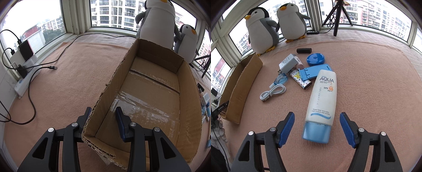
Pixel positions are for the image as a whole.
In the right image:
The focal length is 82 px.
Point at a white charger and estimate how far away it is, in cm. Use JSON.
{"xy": [288, 63], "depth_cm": 18.6}
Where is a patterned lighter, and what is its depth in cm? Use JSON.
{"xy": [300, 80], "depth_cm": 18.2}
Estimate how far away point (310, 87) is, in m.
0.181
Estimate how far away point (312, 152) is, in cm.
11.5
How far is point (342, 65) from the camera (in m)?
0.201
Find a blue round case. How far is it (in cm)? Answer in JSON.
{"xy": [316, 59], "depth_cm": 20.7}
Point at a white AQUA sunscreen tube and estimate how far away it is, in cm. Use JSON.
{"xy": [321, 98], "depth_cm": 13.5}
